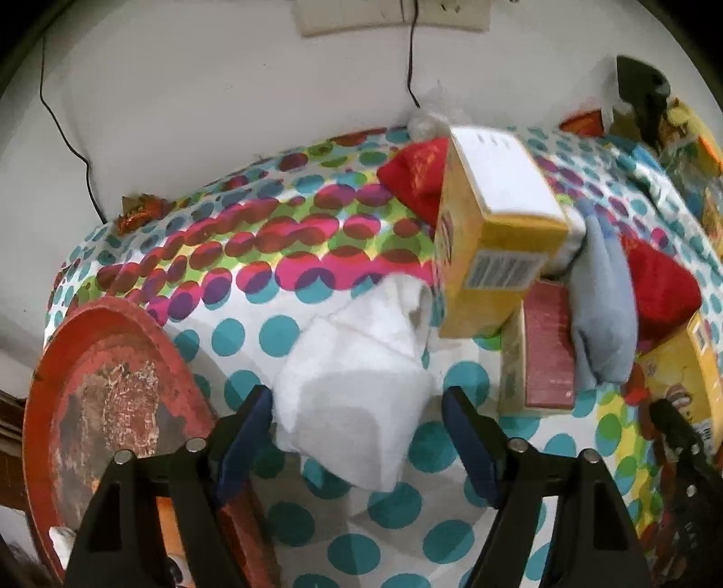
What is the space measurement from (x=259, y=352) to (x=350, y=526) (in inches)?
4.06

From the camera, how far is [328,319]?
108mm

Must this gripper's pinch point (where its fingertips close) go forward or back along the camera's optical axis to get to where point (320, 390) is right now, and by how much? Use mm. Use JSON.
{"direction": "back", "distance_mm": 38}

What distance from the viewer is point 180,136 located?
7.31 inches

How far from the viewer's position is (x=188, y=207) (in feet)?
0.734

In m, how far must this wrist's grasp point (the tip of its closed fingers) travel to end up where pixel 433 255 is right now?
0.081

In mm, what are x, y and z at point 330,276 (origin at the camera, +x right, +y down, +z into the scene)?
(-15, -21, 162)

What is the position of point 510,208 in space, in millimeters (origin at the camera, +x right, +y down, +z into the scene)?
(40, -27, 61)

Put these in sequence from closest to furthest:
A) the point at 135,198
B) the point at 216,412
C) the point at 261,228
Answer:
the point at 216,412, the point at 261,228, the point at 135,198

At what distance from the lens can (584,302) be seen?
3.45 inches

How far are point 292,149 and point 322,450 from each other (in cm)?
26.3

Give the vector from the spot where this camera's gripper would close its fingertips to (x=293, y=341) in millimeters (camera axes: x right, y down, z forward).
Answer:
(-34, -19, 17)

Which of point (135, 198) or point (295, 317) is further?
point (135, 198)

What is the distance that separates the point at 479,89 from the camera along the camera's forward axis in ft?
0.633

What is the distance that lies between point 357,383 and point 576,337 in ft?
0.308

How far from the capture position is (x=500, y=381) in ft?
0.402

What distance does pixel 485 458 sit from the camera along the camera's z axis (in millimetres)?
68

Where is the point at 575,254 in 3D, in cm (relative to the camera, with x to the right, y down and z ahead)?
(11.3, -3.0, 11.0)

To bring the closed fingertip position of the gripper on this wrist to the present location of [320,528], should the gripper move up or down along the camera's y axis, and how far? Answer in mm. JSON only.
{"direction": "down", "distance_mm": 67}

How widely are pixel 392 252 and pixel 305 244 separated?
0.057 metres

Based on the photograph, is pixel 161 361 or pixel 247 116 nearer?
pixel 161 361

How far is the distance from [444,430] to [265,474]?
9.0 centimetres

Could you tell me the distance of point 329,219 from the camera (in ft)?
0.604

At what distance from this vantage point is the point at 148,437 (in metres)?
0.128

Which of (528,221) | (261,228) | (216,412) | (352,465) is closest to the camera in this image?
(528,221)

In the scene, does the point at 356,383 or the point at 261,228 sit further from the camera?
the point at 261,228

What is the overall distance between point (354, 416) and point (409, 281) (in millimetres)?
56
